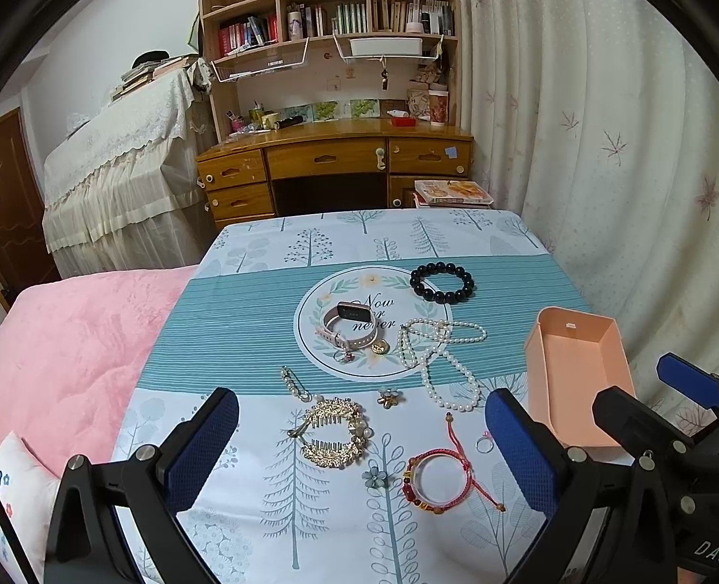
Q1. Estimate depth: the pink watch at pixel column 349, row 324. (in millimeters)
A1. 365 millimeters

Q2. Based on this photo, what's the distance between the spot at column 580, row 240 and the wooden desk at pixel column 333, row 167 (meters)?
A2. 0.935 meters

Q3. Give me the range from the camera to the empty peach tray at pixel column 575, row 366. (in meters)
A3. 0.281 meters

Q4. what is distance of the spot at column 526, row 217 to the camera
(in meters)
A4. 0.695 meters

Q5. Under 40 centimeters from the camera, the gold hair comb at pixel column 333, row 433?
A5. Yes

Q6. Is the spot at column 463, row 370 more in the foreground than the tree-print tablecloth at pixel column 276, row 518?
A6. No

